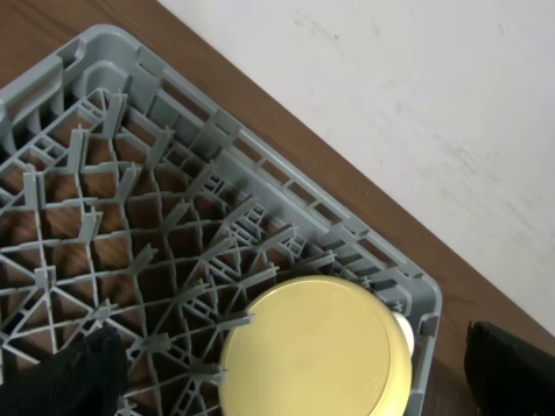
The distance separating the yellow plate at (317, 365) from the fingertips is 26.0cm.
